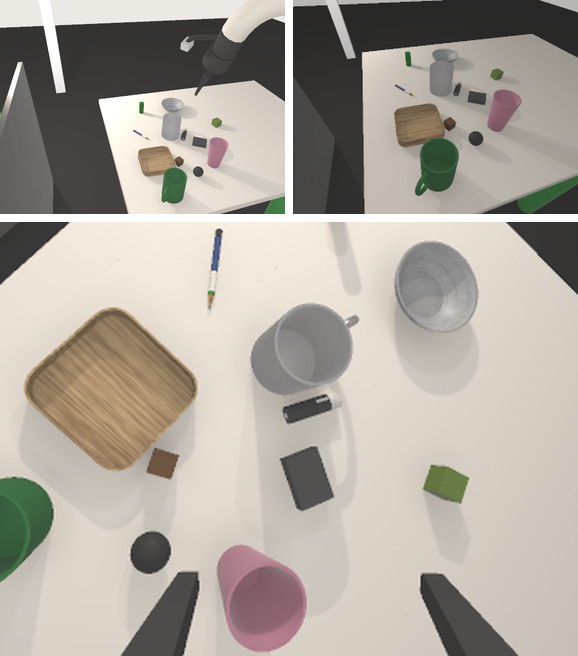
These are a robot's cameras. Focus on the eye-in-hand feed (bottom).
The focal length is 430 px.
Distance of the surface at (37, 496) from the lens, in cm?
40.3 cm
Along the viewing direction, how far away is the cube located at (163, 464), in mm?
449 mm
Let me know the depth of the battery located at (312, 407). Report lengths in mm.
508 mm
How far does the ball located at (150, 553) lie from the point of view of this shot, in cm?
43.4 cm
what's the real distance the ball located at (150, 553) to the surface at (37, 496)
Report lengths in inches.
4.6 in
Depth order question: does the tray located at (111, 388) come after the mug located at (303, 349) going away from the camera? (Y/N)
N
